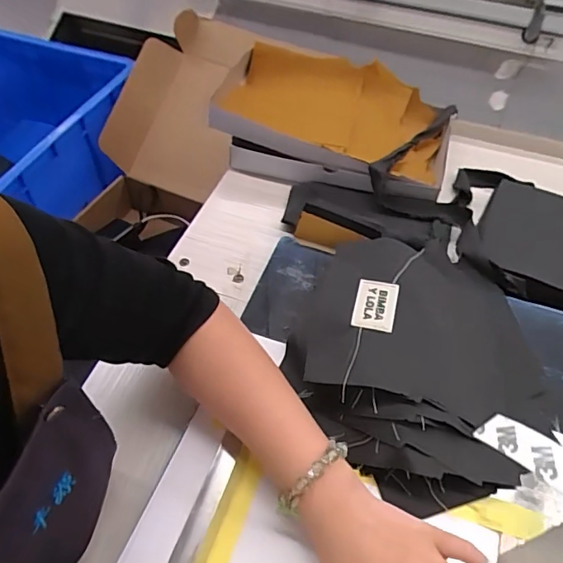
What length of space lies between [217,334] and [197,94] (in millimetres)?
616

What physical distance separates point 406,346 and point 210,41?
71.9 centimetres

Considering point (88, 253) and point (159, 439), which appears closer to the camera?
point (88, 253)

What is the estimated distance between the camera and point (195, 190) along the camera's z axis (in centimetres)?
86.4

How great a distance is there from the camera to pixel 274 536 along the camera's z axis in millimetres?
372

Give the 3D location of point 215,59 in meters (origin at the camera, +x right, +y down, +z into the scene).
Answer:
(-0.120, -0.405, 0.887)

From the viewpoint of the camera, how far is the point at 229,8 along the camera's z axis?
1.059 metres

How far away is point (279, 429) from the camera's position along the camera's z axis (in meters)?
0.374

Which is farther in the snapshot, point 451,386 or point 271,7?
point 271,7

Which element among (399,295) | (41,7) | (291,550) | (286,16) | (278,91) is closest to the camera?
(291,550)

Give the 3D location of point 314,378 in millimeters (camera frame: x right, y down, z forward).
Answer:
(28, 82, 408)

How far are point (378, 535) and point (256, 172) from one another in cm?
46.4

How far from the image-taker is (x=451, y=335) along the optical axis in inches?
16.73

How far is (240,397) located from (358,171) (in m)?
0.349

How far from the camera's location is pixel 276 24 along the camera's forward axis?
1.001 meters

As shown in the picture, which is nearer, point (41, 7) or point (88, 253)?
point (88, 253)

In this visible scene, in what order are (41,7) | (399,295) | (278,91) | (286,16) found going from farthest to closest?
(41,7), (286,16), (278,91), (399,295)

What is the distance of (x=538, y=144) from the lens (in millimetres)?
700

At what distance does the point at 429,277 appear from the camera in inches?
18.13

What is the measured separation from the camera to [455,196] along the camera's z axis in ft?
2.062

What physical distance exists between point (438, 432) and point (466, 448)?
28mm

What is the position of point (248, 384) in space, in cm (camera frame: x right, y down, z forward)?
(-2.6, 8.1, 38.3)

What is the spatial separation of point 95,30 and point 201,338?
3.267 ft
